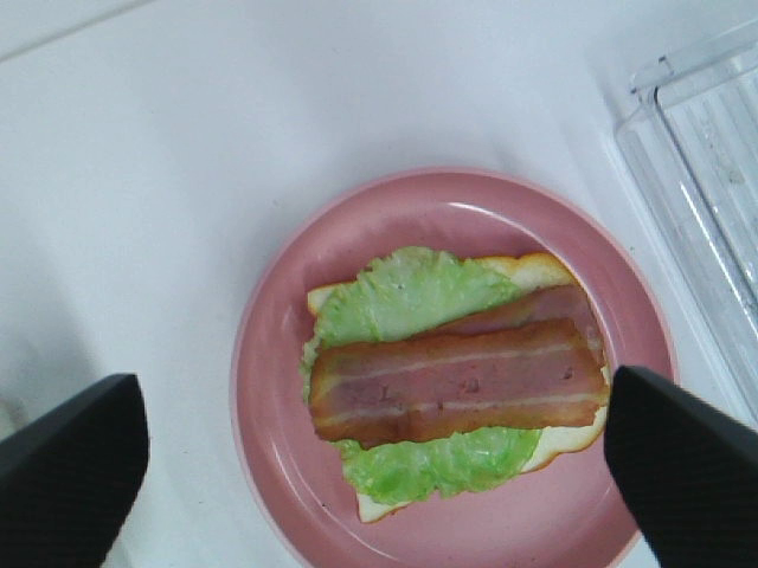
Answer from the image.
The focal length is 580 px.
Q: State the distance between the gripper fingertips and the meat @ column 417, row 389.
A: 14.6 cm
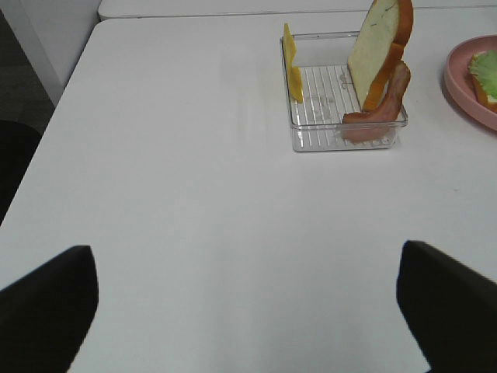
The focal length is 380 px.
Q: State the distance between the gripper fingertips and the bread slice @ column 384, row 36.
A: 42.5 cm
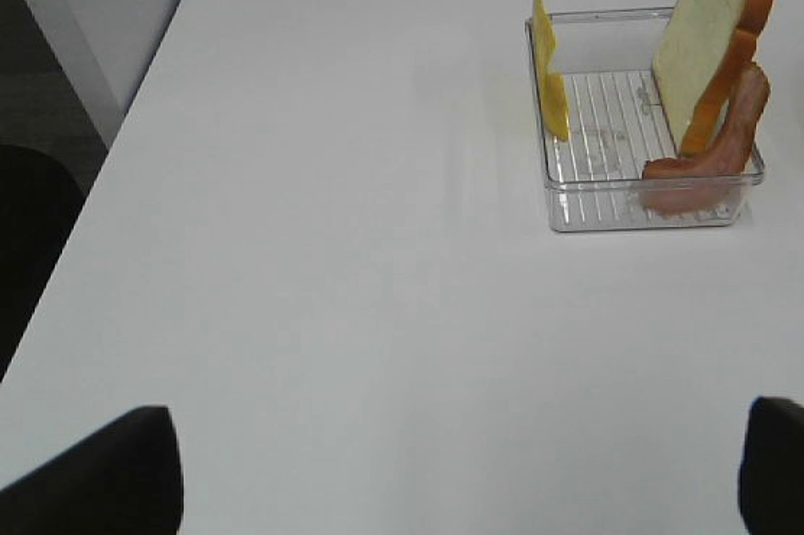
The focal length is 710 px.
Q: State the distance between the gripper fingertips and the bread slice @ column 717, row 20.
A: 42.8 cm
